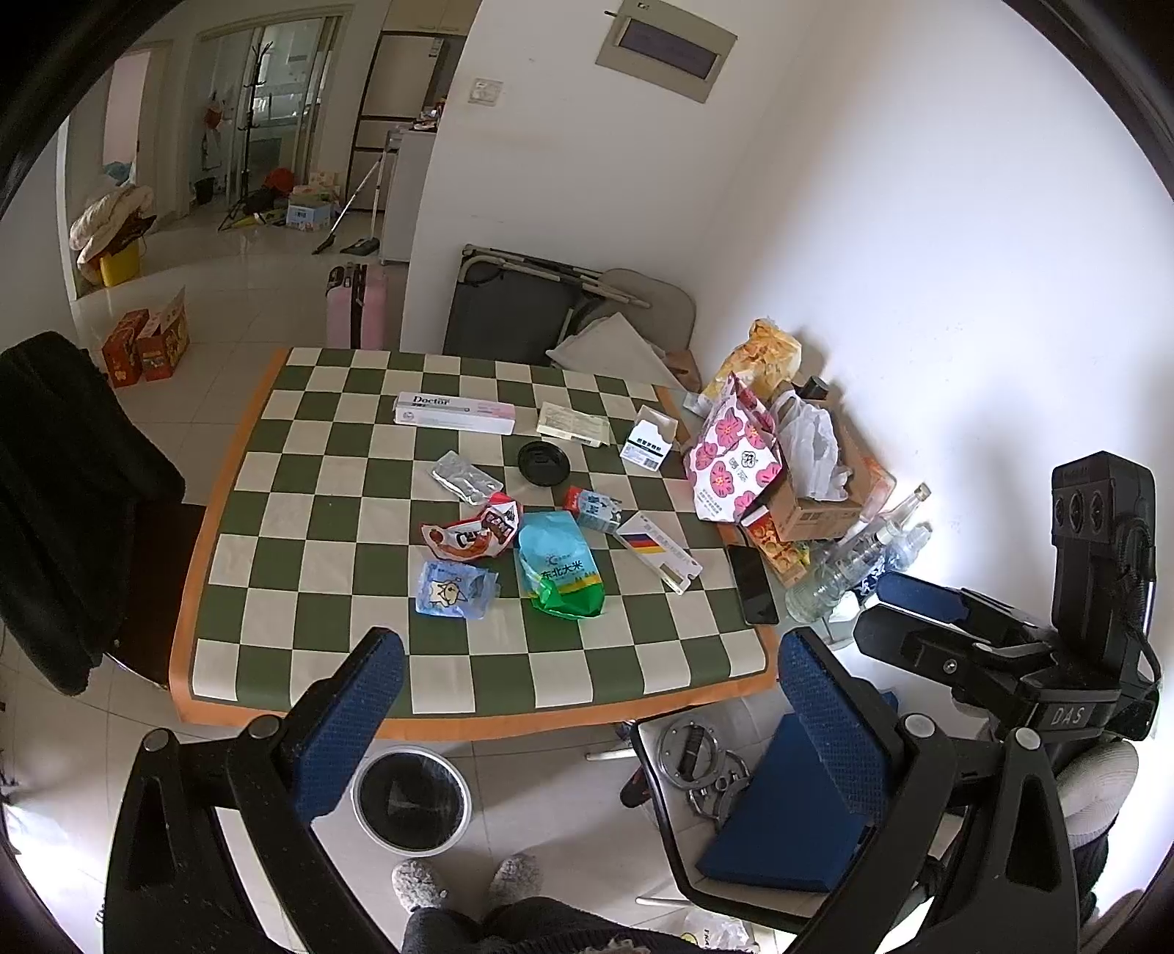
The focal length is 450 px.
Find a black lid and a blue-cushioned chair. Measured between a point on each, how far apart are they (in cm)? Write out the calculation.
Black lid: at (544, 463), depth ≈ 75.9 cm
Blue-cushioned chair: at (778, 800), depth ≈ 67.0 cm
Gap in the image plane ≈ 78.0 cm
Depth gap = 75.9 − 67.0 = 8.9 cm
Total distance = √(gap in the image plane² + depth gap²) = √(78.0² + 8.9²) = 78.5 cm
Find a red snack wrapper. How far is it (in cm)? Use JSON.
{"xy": [474, 533], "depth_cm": 62.5}
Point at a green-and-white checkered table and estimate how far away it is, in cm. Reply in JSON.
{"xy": [243, 661], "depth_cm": 39.2}
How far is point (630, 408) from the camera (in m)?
0.960
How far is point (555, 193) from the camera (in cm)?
120.0
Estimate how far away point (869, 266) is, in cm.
77.1
